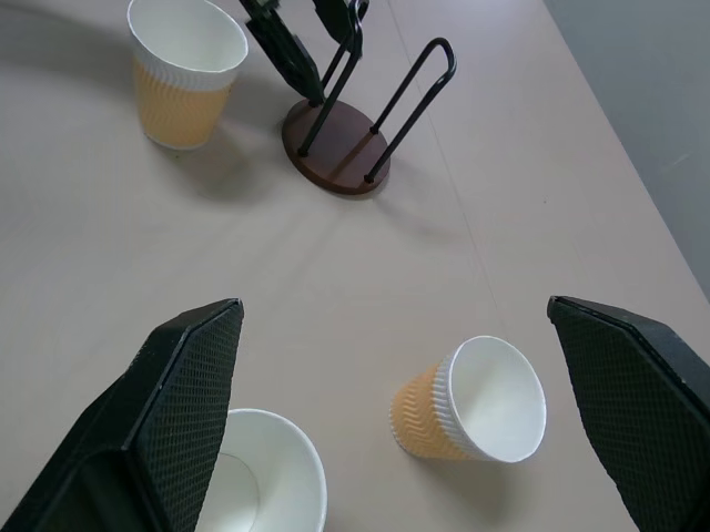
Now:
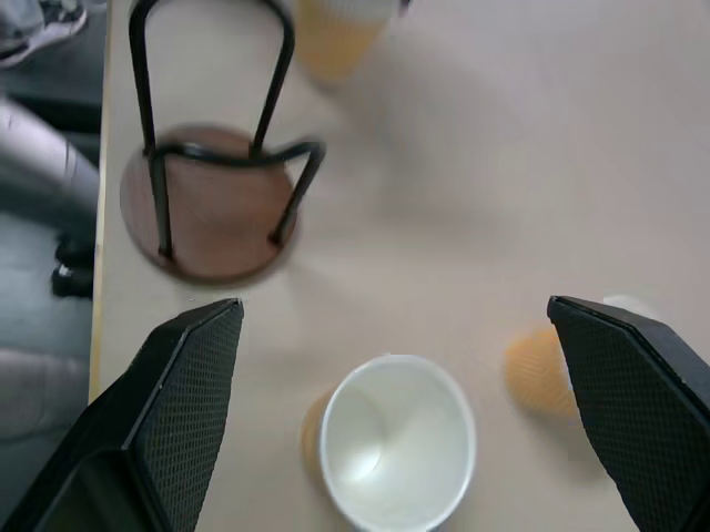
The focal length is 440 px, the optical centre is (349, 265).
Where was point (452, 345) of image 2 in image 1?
[337, 396]
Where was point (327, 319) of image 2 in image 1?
hidden
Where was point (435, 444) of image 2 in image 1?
[295, 504]
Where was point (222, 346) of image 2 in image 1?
on the gripper
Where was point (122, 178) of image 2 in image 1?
out of view
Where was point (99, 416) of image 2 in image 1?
on the gripper
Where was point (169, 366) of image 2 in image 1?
on the gripper
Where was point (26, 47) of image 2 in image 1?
out of view
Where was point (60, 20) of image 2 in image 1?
out of view
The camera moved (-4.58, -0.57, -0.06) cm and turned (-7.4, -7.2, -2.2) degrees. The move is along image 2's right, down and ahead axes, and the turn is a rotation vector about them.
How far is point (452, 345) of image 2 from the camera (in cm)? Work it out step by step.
Same point in image 1: (337, 396)
Lens distortion: small
Without the rotation = (337, 396) rotated by (7.4, 7.2, 2.2) degrees = (388, 337)
Parallax in x = 388 − 452 = -64 px
Pixels from centre = 388 − 349 = 39 px
Depth = (focal length × move right − pixels from centre × move ahead) ÷ parallax = (440 × (-4.58) − 39 × (-0.06)) ÷ (-64) = (-2015.2 − (-2.34)) ÷ (-64) = -2012.86 ÷ (-64) = 31.5 cm
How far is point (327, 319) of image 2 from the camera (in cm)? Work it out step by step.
Same point in image 1: hidden, so can't triangulate
Estimated depth ≈ 28.8 cm
